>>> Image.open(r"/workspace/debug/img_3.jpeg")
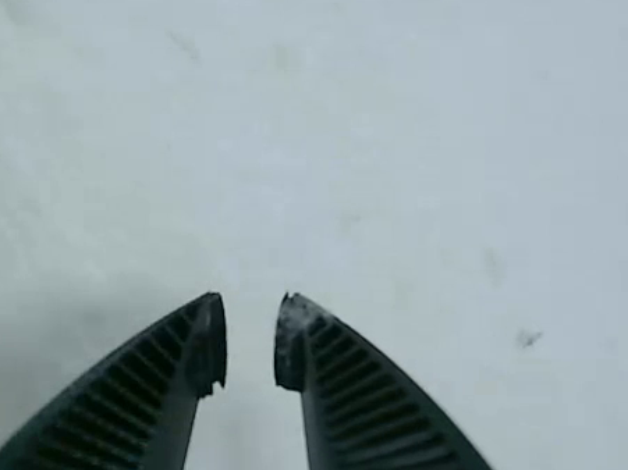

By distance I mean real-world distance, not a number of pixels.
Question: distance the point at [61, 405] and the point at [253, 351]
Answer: Approx. 0.080 meters

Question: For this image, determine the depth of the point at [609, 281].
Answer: Approx. 0.216 meters

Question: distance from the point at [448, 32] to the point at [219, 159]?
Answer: Approx. 0.091 meters

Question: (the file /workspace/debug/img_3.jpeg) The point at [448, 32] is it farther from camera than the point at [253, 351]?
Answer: Yes

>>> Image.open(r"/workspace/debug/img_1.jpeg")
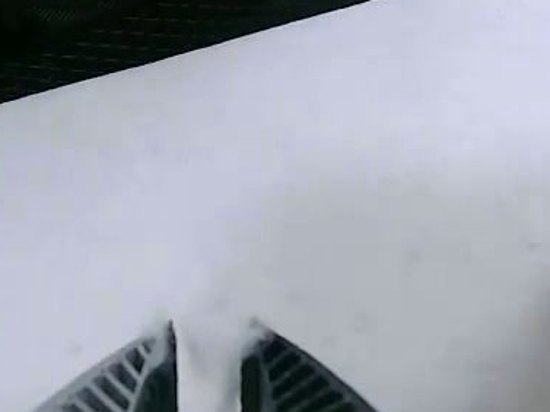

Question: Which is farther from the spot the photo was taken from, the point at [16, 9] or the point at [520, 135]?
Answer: The point at [16, 9]

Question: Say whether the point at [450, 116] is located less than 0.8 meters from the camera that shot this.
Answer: Yes

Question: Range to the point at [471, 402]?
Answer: Approx. 0.238 meters

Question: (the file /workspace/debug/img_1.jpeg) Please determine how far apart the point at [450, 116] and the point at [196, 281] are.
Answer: Approx. 0.150 meters

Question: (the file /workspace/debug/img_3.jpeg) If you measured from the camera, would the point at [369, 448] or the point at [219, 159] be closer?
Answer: The point at [369, 448]

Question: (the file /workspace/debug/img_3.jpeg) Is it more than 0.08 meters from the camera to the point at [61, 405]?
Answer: Yes

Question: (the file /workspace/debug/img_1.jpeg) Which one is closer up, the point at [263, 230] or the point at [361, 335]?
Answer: The point at [361, 335]

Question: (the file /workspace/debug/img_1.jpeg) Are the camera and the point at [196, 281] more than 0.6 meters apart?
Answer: No

